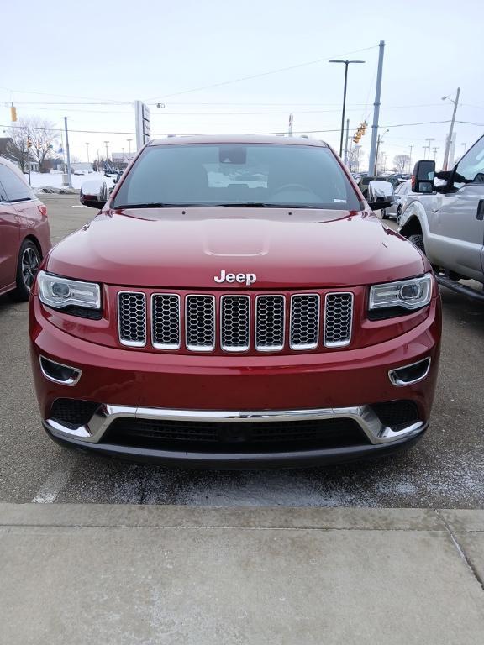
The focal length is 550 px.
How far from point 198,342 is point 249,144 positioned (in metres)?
2.29

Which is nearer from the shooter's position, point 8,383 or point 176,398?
point 176,398

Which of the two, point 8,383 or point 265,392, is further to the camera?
point 8,383

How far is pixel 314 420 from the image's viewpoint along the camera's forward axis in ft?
7.60

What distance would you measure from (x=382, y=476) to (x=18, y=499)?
1841 mm

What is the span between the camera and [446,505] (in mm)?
2660

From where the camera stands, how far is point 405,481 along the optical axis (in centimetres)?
286

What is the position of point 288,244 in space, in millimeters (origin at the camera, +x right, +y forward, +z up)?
(214, 2527, 356)

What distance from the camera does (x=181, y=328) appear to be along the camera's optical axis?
2.28 m

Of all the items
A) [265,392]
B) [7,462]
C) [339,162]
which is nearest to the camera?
[265,392]

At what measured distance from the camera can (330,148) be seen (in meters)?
4.27

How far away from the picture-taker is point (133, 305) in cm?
232

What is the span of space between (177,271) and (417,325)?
3.58 ft

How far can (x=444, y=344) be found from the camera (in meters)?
5.12

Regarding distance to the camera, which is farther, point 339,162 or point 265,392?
point 339,162

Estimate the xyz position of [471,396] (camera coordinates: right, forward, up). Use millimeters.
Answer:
(1647, 3949, -533)

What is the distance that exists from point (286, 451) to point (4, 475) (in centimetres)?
154

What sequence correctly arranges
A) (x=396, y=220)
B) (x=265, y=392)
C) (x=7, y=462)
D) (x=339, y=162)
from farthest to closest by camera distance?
1. (x=396, y=220)
2. (x=339, y=162)
3. (x=7, y=462)
4. (x=265, y=392)

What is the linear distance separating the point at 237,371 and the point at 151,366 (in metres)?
0.35

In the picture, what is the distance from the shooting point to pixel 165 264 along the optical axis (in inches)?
91.8

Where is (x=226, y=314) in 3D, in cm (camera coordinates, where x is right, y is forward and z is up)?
(-6, 228, 3)

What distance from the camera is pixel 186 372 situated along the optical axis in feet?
7.30

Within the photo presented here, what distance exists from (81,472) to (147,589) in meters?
1.01
